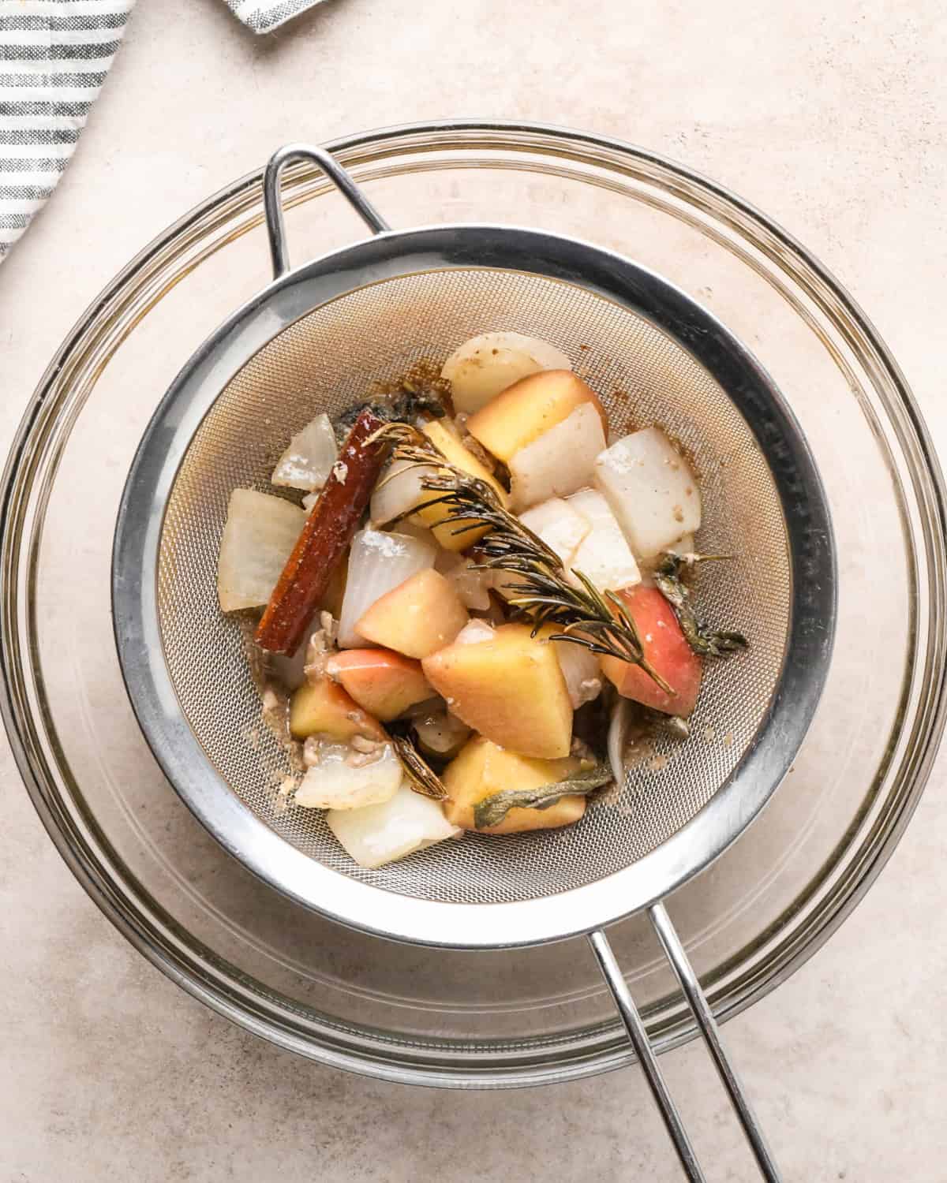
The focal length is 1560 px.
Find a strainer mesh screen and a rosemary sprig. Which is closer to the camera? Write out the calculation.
Strainer mesh screen: pixel (631, 397), depth ≈ 46.7 cm
Rosemary sprig: pixel (523, 558), depth ≈ 42.2 cm
Compare the depths: 42.2 < 46.7
Answer: rosemary sprig
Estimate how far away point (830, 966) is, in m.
0.496
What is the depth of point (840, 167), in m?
0.490
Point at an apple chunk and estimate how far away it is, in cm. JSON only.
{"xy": [507, 690], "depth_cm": 42.4}
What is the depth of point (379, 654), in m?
0.436
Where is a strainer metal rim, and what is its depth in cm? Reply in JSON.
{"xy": [184, 738], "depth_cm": 43.3}
